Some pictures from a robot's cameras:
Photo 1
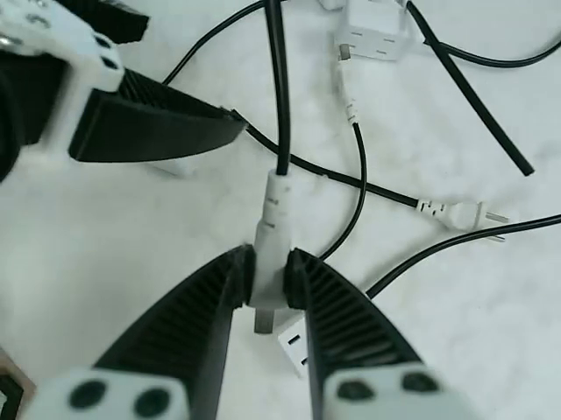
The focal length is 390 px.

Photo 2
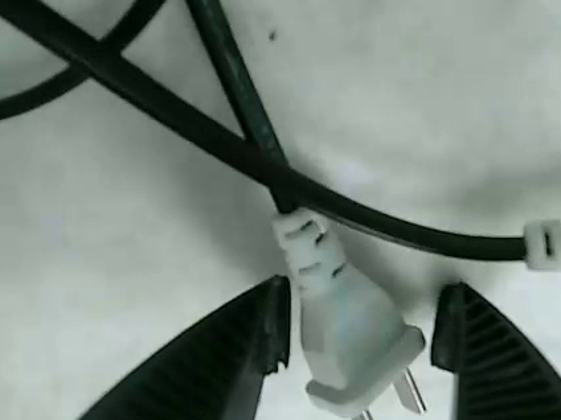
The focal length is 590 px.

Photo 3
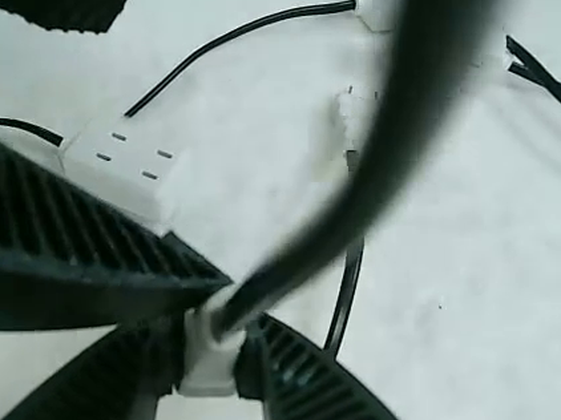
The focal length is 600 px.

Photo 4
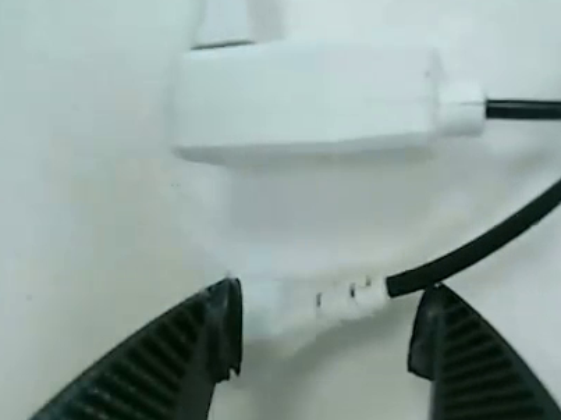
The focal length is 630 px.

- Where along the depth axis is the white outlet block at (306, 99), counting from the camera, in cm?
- about 11.0 centimetres
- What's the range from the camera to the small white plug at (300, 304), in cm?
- about 13.5 centimetres
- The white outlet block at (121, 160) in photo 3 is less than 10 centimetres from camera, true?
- no
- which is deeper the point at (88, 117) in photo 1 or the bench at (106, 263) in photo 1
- the bench at (106, 263) in photo 1
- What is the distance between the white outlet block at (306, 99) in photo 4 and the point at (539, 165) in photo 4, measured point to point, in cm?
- about 4.8 centimetres
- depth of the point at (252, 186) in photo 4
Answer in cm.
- about 14.8 centimetres
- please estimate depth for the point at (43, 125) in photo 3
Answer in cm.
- about 26.2 centimetres
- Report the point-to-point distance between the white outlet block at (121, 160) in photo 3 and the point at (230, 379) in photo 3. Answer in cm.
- about 14.7 centimetres
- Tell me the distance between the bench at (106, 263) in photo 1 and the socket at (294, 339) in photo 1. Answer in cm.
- about 11.5 centimetres
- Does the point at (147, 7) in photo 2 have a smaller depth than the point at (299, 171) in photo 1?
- yes
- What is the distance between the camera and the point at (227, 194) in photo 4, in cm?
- about 15.1 centimetres
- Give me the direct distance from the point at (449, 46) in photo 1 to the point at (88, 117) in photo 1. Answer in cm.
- about 24.3 centimetres
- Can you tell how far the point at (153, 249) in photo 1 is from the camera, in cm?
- about 22.9 centimetres
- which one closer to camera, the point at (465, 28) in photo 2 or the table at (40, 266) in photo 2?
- the point at (465, 28) in photo 2
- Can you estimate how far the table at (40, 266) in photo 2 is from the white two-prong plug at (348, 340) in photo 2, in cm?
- about 6.5 centimetres
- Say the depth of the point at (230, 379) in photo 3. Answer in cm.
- about 12.3 centimetres
